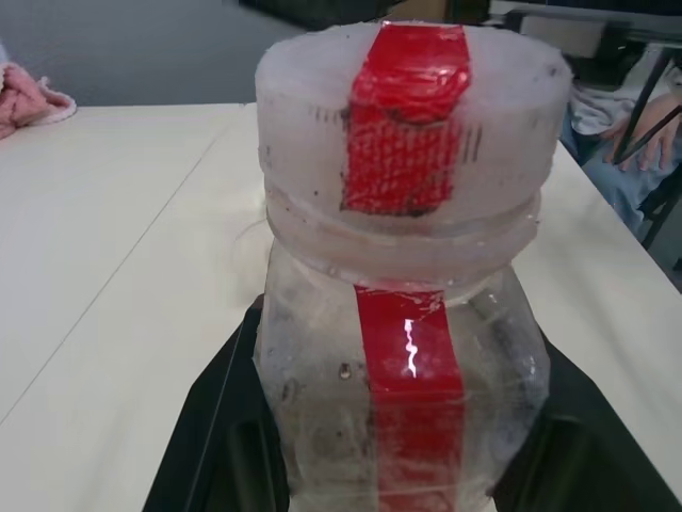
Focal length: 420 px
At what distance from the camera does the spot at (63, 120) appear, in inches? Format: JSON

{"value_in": 24.4}

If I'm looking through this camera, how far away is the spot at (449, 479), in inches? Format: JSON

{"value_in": 2.5}

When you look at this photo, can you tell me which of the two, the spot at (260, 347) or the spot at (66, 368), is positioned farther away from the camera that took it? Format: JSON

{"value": "spot at (66, 368)"}

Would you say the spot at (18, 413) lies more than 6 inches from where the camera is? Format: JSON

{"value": true}

